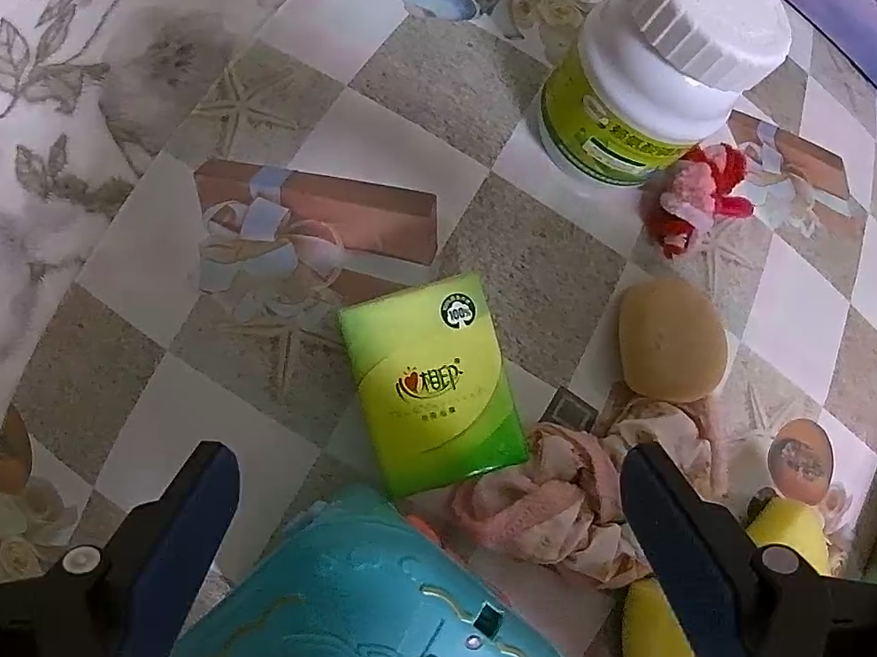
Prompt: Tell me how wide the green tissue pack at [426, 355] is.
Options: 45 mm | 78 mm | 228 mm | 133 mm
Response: 45 mm

